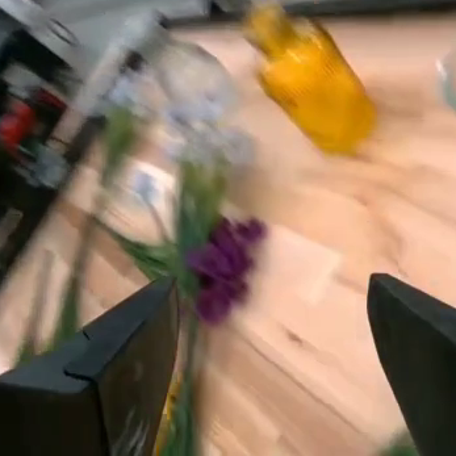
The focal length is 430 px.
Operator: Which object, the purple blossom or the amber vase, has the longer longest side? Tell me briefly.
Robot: Probably the amber vase.
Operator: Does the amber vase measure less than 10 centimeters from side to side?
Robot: yes
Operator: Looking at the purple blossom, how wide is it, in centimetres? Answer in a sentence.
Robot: I'd put it at 5.3 centimeters.
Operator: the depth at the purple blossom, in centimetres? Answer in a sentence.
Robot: The camera is 36.8 centimeters from the purple blossom.
